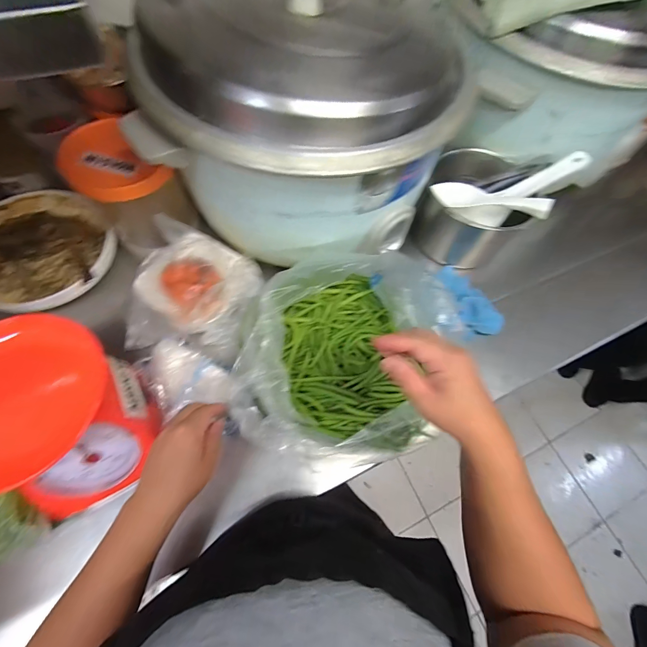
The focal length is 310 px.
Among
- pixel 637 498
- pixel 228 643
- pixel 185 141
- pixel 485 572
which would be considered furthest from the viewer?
pixel 637 498

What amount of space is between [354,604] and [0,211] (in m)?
0.736

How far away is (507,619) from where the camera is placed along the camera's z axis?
0.267 metres

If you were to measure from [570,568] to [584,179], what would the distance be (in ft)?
2.363

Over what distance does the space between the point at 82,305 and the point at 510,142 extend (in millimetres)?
766

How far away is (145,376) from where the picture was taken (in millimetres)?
446

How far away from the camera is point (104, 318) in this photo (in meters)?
0.525

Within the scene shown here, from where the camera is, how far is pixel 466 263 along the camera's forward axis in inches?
23.16

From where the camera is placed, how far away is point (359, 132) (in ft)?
1.201

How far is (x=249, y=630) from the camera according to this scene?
17.9 centimetres

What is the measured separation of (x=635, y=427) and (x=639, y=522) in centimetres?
36.1

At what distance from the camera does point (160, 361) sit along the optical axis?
0.455 meters

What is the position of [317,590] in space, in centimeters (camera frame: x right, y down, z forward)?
(-0.4, 16.9, 19.5)

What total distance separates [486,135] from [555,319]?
2.626 feet

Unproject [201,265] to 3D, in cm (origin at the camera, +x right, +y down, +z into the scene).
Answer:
(-18.4, -8.7, 46.7)

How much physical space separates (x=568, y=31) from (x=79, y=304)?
2.921ft

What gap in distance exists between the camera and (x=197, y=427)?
322mm

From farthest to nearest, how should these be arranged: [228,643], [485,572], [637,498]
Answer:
[637,498], [485,572], [228,643]

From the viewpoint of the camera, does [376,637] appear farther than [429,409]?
No

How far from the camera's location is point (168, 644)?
6.89 inches

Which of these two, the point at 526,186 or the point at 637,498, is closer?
the point at 526,186

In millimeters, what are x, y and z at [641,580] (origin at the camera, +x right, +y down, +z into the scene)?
(1040, 841, 1012)
